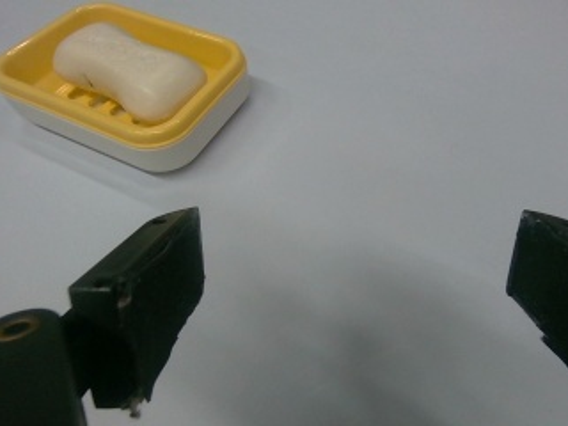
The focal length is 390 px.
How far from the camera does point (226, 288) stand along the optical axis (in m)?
0.189

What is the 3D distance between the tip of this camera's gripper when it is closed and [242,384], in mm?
90

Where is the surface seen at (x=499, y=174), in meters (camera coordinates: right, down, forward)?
(0.128, -0.023, 0.218)

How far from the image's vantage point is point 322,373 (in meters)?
0.164

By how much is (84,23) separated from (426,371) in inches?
11.52

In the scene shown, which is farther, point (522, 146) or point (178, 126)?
point (522, 146)

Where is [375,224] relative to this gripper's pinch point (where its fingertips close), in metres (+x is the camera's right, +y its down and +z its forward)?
(0.031, -0.002, 0.093)

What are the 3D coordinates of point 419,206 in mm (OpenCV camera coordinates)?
(76, -3, 209)

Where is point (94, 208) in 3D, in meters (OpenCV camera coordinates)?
(-0.103, -0.002, 0.219)

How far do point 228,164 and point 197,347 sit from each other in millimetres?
106

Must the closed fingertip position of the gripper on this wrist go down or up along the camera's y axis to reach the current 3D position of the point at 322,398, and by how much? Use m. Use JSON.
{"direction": "down", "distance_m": 0.069}

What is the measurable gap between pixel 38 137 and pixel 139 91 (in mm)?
85

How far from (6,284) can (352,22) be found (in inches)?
11.49

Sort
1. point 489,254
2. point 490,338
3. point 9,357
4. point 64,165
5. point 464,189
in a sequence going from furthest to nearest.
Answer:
point 64,165
point 464,189
point 489,254
point 490,338
point 9,357

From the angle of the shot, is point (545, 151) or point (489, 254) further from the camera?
point (545, 151)

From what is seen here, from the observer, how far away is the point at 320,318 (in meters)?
0.178

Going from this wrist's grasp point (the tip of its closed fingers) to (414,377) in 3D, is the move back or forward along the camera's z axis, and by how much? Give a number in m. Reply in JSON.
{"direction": "forward", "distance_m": 0.050}

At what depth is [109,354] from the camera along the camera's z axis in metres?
0.068

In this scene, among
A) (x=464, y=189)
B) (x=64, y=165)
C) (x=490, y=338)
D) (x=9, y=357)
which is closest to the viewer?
(x=9, y=357)

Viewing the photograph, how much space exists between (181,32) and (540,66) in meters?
0.256

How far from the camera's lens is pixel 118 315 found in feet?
0.216

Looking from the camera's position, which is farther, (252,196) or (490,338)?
(252,196)

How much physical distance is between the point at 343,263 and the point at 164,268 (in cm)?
12.7

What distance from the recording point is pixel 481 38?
29.2 centimetres

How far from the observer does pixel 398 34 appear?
0.299m

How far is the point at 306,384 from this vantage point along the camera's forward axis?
0.162m

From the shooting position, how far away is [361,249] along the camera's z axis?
0.196 meters
